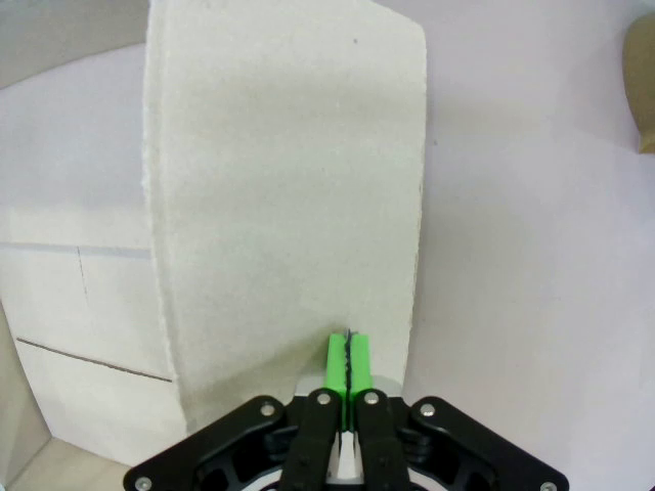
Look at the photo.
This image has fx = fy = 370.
Now find how far the point at (x=154, y=392) is from the point at (x=619, y=204). [mm] Digits only.
339

Measure the point at (x=377, y=137) to the point at (x=542, y=212), straight line. [mm] Digits only.
108

Give me the depth of the point at (x=498, y=183). [mm] Digits only.
177

Is the point at (x=542, y=212) more distant from the camera than 90 mm? True or false?
true

Depth of the point at (x=377, y=137) from the viewer (mm)? Digits only.
143

Not the pixel distance, the real one: how far is the point at (x=358, y=300) from the point at (x=498, y=183) (mm)? Digits only.
99

